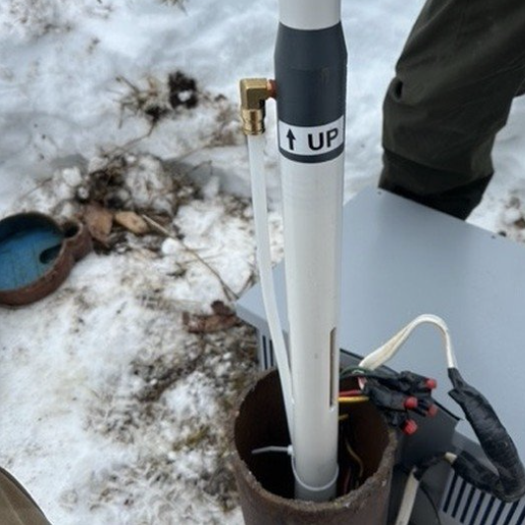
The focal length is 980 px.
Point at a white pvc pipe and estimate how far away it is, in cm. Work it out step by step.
Position in the image: (313, 317)
Opposite edges: (313, 166), (316, 500)
Size in the image = √((316 - 313)² + (500 - 166)²) = 334 px
Real size ≈ 28.5 cm
Depth = focal length × real size / size in the image = 980 × 28.5 / 334 = 83.6 cm
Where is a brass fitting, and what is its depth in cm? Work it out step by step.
Position in the image: (255, 104)
Opposite edges: (251, 134), (258, 78)
Size in the image = √((258 - 251)² + (134 - 78)²) = 56 px
Real size ≈ 4.4 cm
Depth = focal length × real size / size in the image = 980 × 4.4 / 56 = 77.0 cm
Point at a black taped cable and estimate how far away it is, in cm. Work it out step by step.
Position in the image: (489, 444)
Opposite edges: (453, 367), (510, 500)
Size in the image = √((510 - 453)² + (500 - 367)²) = 145 px
Real size ≈ 13.8 cm
Depth = focal length × real size / size in the image = 980 × 13.8 / 145 = 93.3 cm
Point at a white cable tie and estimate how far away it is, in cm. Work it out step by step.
Position in the image: (273, 450)
Opposite edges: (252, 451), (292, 449)
Size in the image = √((292 - 252)² + (451 - 449)²) = 40 px
Real size ≈ 4.2 cm
Depth = focal length × real size / size in the image = 980 × 4.2 / 40 = 102.9 cm
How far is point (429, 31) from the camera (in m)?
1.18
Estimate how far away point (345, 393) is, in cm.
99.7
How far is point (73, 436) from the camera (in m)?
1.32
